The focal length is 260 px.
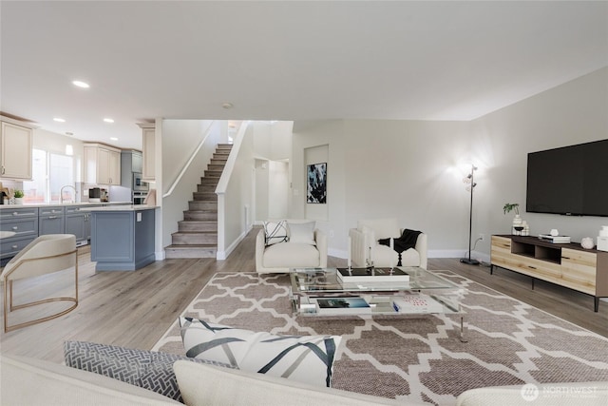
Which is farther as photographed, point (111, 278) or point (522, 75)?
point (111, 278)

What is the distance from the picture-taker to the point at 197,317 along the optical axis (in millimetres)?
2393

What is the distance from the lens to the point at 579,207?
2.95 metres

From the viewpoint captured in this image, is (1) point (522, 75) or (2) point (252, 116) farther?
(2) point (252, 116)

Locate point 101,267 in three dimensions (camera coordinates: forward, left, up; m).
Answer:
(3.89, 3.00, -0.96)

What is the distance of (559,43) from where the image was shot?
92.3 inches

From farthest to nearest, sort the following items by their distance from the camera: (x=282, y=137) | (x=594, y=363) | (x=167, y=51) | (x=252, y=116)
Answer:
(x=282, y=137)
(x=252, y=116)
(x=167, y=51)
(x=594, y=363)

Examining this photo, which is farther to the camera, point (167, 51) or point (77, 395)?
point (167, 51)

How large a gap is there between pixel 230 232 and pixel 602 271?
4.93 m

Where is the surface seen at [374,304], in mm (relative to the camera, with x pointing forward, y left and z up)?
(2213, -596, -856)

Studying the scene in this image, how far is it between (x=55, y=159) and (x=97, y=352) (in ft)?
23.5

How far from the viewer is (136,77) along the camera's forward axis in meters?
2.97

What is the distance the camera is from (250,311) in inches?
98.8

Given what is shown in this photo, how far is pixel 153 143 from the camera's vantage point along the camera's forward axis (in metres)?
4.67

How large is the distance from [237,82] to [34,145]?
4.97m

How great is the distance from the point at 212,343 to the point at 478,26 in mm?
2792

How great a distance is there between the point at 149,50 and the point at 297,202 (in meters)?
3.93

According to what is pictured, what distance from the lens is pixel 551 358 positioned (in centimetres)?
178

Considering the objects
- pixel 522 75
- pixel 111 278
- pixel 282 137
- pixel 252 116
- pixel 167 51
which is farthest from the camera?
pixel 282 137

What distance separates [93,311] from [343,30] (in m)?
3.40

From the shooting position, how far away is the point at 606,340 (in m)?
2.01

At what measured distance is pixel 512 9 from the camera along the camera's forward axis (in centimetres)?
191

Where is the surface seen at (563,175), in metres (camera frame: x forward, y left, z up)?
(3.11, -3.08, 0.33)
